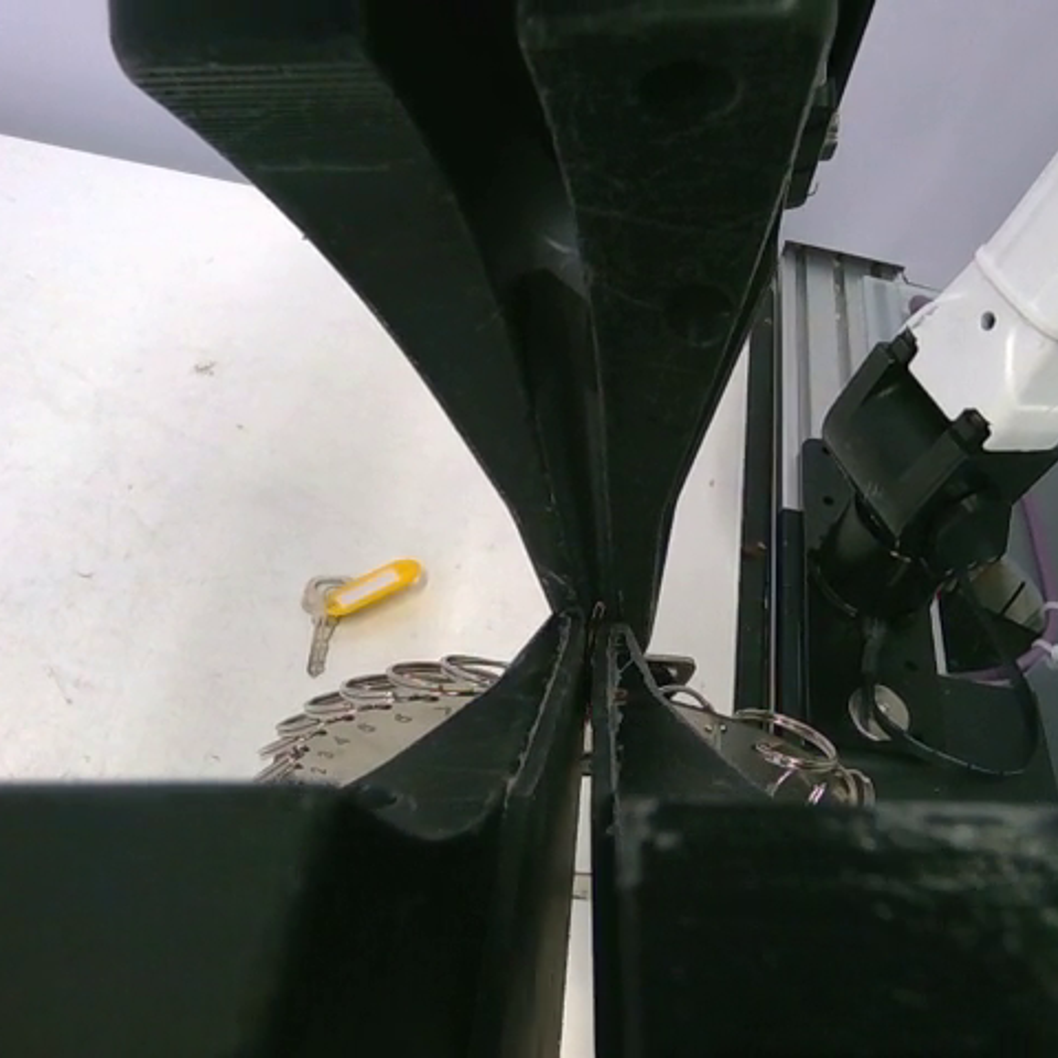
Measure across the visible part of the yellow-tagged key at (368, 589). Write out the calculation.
Physical span ≈ 4.7 cm
Opposite edges: (327, 608), (419, 566)
Span in pixels = √((419 - 327)² + (608 - 566)²) = 101 px
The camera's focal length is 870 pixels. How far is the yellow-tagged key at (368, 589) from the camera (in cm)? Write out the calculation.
Depth = focal length × physical span / span in pixels = 870 × 4.7 / 101 = 40.5 cm
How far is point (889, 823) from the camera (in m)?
0.033
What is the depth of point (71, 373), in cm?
47.5
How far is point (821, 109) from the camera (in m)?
0.112
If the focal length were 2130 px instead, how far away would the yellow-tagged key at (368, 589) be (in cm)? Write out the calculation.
Depth = focal length × physical span / span in pixels = 2130 × 4.7 / 101 = 99.1 cm
